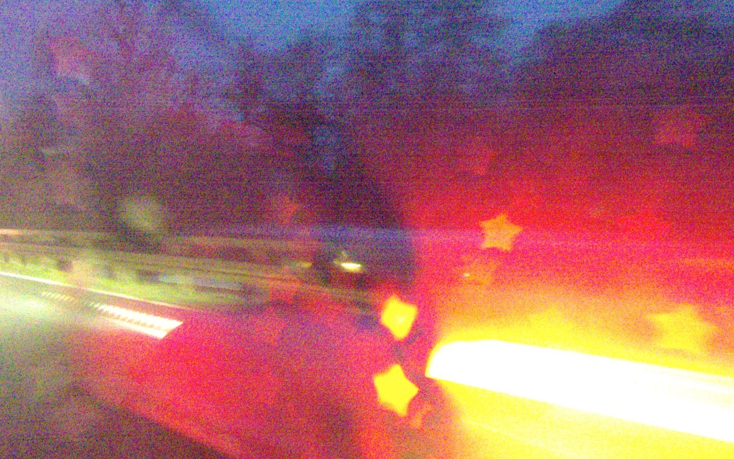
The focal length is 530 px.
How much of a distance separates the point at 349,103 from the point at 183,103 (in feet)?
71.4

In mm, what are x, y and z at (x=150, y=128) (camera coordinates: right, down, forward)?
(-26518, -11955, 62679)

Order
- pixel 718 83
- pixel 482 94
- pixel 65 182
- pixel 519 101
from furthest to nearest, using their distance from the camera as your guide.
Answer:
pixel 65 182 → pixel 482 94 → pixel 519 101 → pixel 718 83

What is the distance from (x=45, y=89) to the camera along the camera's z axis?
54941 millimetres

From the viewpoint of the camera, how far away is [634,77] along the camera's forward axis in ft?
74.5

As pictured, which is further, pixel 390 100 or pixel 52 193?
pixel 52 193

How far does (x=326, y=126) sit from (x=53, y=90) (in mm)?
30898

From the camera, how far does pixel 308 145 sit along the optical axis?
49.9 m

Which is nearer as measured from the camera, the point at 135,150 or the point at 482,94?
the point at 482,94

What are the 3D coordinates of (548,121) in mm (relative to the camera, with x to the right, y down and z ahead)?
(7452, -4383, 22695)

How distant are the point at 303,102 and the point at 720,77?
3885 cm

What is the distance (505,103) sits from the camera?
24.0 meters

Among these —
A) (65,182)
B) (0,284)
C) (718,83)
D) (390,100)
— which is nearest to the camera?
(0,284)

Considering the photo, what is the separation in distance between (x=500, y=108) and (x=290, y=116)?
1232 inches

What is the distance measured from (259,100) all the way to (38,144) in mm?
25549

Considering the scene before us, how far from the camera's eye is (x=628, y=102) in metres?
20.8

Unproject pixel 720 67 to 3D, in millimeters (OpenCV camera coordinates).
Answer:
(11459, -5170, 18365)

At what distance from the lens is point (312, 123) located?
4946 centimetres

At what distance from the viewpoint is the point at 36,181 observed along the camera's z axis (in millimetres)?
65778

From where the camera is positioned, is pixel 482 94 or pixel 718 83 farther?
pixel 482 94

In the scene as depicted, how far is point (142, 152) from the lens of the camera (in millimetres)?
58300

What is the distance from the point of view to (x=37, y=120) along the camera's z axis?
66245 mm

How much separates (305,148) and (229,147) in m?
7.64
